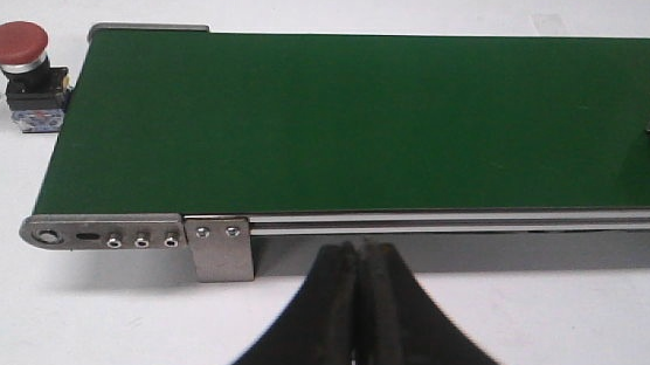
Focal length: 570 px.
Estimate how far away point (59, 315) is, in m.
0.334
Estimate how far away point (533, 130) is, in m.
0.361
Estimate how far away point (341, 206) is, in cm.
31.3
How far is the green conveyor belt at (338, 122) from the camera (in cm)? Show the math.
Real span ~ 35.9 cm
Edges: (66, 122), (647, 122)
Span in the image = 647 - 66 = 581 px
Depth = focal length * real span / span in the image = 570 * 35.9 / 581 = 35.2 cm
